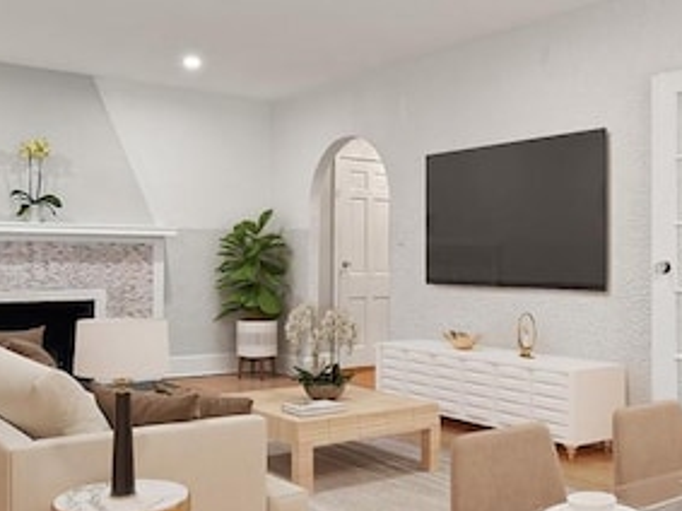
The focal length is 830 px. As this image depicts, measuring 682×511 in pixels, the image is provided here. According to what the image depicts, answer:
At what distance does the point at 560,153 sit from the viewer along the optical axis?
5444 mm

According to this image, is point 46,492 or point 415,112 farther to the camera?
point 415,112

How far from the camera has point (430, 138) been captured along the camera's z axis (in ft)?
21.5

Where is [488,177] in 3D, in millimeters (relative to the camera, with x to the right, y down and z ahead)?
(1077, -565, 5997)

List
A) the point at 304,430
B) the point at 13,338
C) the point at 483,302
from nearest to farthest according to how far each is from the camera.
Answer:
the point at 304,430 < the point at 13,338 < the point at 483,302

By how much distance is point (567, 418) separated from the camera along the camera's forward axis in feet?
15.5

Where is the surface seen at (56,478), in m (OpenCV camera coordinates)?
(-0.83, 0.66, 2.51)

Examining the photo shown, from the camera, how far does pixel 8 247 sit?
23.5ft

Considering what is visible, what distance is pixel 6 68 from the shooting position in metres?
7.24

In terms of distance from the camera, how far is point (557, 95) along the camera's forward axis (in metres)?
5.51

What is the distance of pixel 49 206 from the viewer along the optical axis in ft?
24.2

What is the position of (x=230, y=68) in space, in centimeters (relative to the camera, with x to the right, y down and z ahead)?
(-91, -156, 718)

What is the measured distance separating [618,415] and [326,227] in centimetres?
602

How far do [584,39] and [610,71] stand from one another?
32cm

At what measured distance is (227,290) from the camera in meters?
8.33

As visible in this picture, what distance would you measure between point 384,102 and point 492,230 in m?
1.71

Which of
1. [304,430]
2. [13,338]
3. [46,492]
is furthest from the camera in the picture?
[13,338]

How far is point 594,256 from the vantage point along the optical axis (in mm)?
5210

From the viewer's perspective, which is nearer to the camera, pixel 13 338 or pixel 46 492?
pixel 46 492

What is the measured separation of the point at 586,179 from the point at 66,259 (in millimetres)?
4520

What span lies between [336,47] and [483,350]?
255 cm

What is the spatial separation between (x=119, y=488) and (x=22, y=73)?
5.74 meters

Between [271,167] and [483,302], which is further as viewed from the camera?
[271,167]
